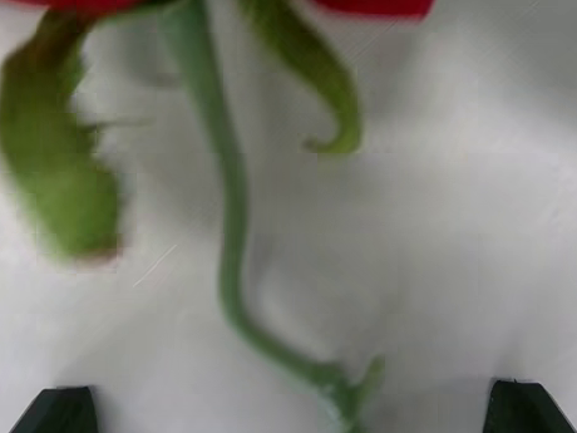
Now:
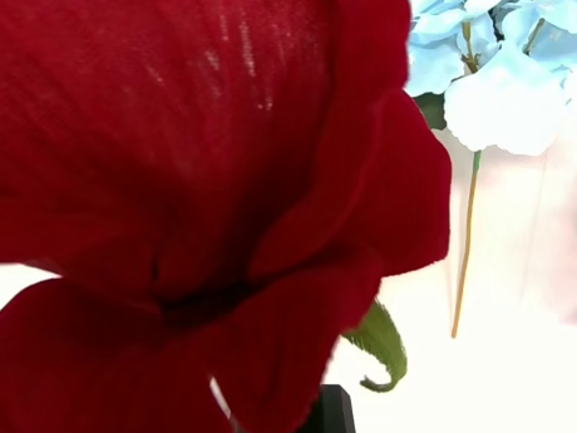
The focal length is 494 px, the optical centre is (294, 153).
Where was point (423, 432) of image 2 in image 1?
out of view
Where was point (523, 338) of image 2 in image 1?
out of view
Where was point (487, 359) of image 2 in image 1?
out of view
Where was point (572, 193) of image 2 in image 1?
out of view
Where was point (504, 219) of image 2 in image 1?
out of view
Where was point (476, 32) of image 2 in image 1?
out of view
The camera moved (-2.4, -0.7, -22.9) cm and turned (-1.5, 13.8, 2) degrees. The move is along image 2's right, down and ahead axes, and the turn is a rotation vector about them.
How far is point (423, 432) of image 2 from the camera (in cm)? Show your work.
In image 1: out of view, so can't triangulate
Depth ≈ 38.4 cm
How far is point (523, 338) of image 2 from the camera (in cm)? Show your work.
In image 1: out of view, so can't triangulate
Depth ≈ 39.1 cm
